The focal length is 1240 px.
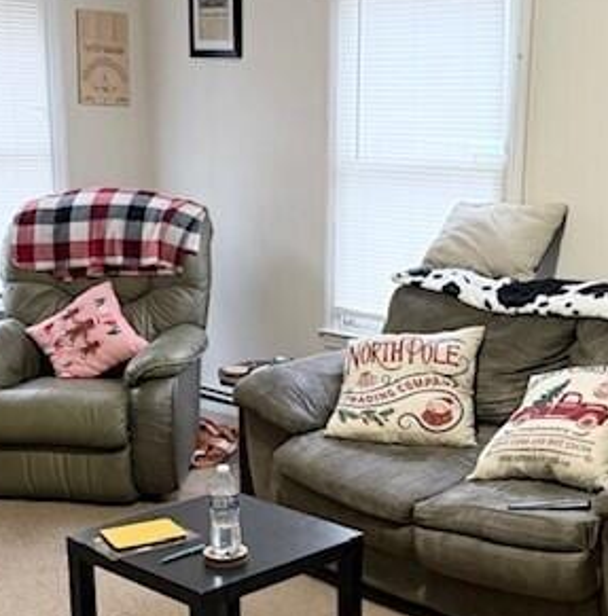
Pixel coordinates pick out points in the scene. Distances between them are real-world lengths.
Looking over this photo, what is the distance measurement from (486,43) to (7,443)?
2.16m

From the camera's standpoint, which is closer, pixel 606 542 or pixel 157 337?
pixel 606 542

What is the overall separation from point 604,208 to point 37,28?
2605 mm

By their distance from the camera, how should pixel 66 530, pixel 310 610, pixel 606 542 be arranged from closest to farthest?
pixel 606 542 → pixel 310 610 → pixel 66 530

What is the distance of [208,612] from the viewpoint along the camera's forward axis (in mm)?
2538

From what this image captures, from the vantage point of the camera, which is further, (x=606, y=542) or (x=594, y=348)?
(x=594, y=348)

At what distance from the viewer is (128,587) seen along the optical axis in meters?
3.64

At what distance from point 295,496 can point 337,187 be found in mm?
1614

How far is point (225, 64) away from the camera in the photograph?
17.6 ft

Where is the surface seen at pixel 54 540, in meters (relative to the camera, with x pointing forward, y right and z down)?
(4.02, -0.82, 0.77)

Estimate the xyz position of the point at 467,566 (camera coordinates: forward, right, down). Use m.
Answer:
(3.10, 0.42, 0.66)

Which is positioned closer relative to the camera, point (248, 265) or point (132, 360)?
point (132, 360)

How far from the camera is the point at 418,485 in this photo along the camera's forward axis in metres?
3.35

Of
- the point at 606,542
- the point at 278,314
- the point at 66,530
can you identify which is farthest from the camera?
the point at 278,314

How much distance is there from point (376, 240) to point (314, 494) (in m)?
1.48

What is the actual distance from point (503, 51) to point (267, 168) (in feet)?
4.26

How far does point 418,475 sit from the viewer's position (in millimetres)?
3420

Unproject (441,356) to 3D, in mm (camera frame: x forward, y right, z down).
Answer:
(3836, 429, 153)

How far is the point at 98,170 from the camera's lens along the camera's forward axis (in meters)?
5.65

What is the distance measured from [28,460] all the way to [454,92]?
1.99 meters

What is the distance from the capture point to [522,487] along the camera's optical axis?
3230mm

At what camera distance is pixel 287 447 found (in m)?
3.72

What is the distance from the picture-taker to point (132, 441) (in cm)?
429
